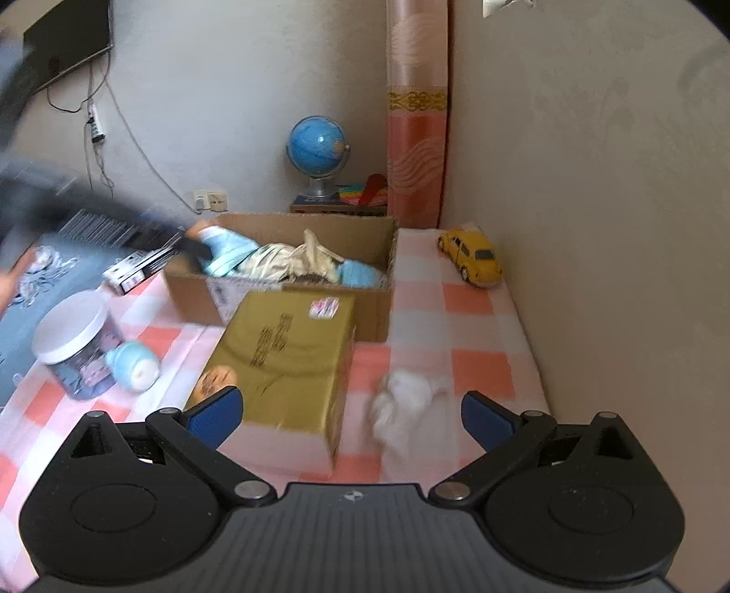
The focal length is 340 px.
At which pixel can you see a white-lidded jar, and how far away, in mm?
(77, 347), 232 mm

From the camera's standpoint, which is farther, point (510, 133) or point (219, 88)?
point (219, 88)

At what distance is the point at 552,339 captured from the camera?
0.267 meters

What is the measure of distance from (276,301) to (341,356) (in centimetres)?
7.9

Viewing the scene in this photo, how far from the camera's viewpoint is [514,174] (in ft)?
1.183

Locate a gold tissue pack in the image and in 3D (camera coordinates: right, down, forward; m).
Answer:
[287,361], at (-0.044, 0.032, 0.220)

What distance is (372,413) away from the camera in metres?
0.231

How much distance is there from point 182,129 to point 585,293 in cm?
147.4

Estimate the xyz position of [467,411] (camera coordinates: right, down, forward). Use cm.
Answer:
(4.5, 3.9, 12.5)

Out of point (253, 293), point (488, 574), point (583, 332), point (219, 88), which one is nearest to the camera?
point (488, 574)

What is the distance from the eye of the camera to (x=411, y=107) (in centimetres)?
70.4

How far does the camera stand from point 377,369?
0.956 ft

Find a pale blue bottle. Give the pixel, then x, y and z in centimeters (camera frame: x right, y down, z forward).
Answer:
[134, 366], at (-19.0, 4.7, 24.9)

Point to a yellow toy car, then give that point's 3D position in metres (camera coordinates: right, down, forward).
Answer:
(471,255), at (0.140, -0.068, 0.383)

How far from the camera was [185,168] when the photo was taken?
1.241 meters

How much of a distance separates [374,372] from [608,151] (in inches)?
10.24

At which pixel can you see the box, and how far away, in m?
[200,297], 0.310 m

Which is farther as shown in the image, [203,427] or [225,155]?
[225,155]

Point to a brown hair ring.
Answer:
(315,277)

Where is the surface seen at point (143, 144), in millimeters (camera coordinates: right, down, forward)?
(-928, -745, 1158)

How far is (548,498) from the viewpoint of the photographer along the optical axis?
50 millimetres

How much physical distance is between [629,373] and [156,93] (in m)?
1.621

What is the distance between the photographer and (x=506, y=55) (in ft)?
1.054
